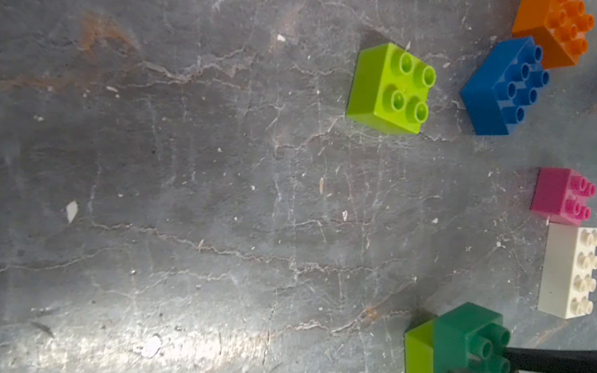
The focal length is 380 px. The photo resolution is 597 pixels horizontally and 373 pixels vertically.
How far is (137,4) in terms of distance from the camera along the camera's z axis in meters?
0.130

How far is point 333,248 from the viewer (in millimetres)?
196

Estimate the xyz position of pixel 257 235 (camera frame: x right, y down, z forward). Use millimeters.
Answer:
(-19, 20, 169)

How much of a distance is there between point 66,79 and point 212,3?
0.203 feet

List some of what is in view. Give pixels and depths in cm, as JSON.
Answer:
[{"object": "orange brick", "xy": [552, 20], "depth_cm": 25.4}, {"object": "lime brick", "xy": [391, 89], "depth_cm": 18.0}, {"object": "white brick", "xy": [568, 271], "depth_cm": 30.9}, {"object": "pink brick", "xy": [562, 192], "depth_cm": 29.0}]

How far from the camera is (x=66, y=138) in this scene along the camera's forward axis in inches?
4.73

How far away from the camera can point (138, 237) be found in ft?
0.452

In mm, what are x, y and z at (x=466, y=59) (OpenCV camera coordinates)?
(97, -71, 243)

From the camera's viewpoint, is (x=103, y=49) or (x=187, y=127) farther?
(x=187, y=127)

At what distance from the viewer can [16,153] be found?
4.41 inches

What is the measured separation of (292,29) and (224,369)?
0.470ft

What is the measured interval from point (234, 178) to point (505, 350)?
0.181 meters

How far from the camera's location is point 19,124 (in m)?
0.112

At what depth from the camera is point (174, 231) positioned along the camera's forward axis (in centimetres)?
14.6

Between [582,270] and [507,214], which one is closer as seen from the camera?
[507,214]

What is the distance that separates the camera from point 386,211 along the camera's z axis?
0.705 ft

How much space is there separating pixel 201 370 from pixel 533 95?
9.20 inches

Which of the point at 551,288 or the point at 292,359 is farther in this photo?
the point at 551,288
